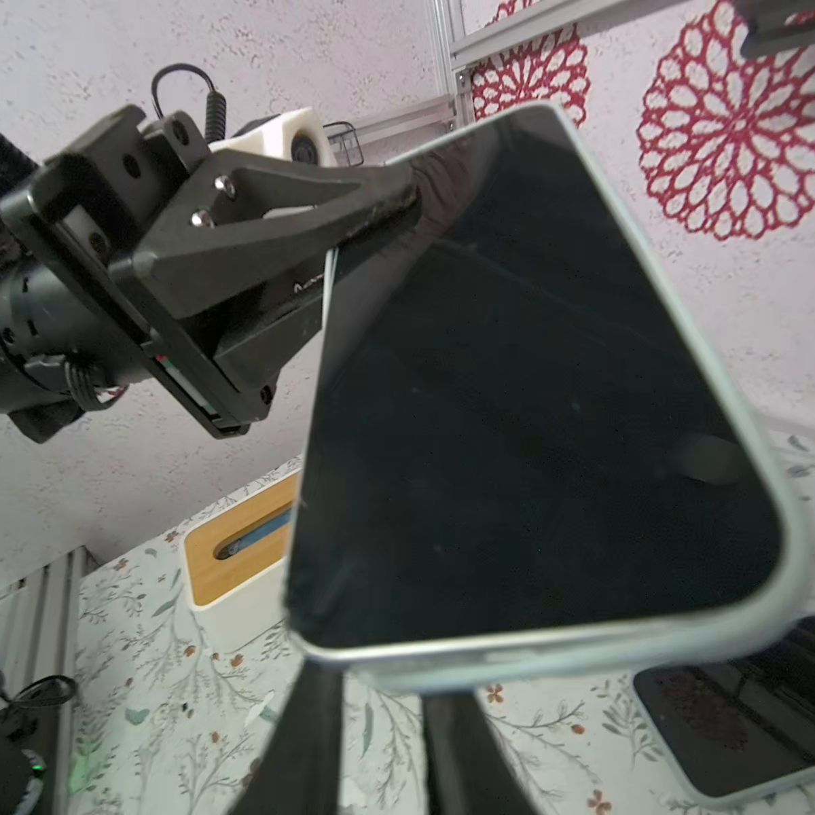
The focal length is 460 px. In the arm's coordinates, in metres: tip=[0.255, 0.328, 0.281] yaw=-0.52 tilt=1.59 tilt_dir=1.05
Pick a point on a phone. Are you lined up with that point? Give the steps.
Phone: pixel (536, 424)
Going straight down, the gripper lands at: (387, 658)
Error right in the picture ≈ 0.036 m
Error up in the picture ≈ 0.001 m
Picture right, in the arm's axes = (cos(yaw), sin(yaw)) = (cos(-0.52), sin(-0.52)) = (0.868, -0.497)
Picture up, in the arm's axes = (-sin(yaw), cos(yaw)) = (0.497, 0.868)
Move = error right * picture right + error up * picture up = 0.036 * (0.868, -0.497) + 0.001 * (0.497, 0.868) = (0.032, -0.017) m
Goal = tip + move = (0.255, 0.328) + (0.032, -0.017) = (0.287, 0.311) m
Length of the move = sqrt(0.032^2 + (-0.017)^2) = 0.036 m
Lined up (within 0.02 m)? 0.036 >= 0.02, so no
